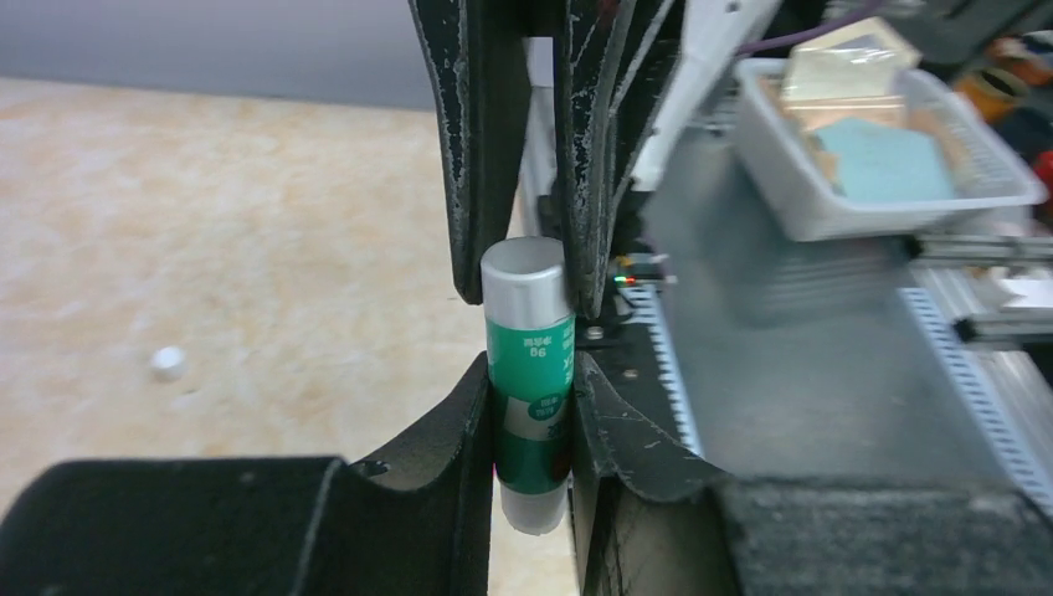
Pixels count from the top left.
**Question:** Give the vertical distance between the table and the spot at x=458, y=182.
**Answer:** 377 mm.

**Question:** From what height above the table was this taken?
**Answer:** 452 mm.

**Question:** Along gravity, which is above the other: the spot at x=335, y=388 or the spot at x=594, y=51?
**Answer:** The spot at x=594, y=51.

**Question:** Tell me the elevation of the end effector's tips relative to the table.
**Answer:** 320 mm.

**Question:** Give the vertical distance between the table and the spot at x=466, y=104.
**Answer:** 388 mm.

